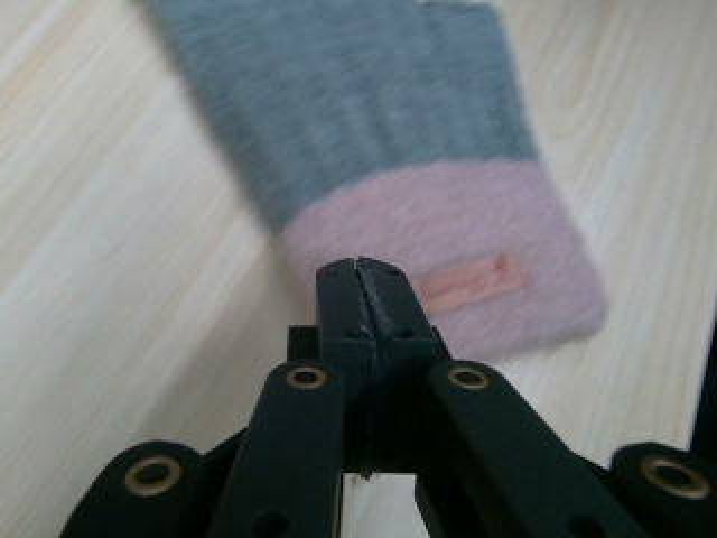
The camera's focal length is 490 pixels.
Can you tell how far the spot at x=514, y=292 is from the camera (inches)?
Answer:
5.3 inches
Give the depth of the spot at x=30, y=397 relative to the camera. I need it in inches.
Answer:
4.3 inches
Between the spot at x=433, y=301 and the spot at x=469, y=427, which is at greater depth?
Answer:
The spot at x=433, y=301
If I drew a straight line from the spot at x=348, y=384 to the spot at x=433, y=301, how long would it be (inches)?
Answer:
2.0 inches
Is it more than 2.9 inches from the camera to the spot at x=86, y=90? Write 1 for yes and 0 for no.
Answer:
1
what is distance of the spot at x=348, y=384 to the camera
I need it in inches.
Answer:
3.1 inches
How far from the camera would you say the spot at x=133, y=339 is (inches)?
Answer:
4.7 inches
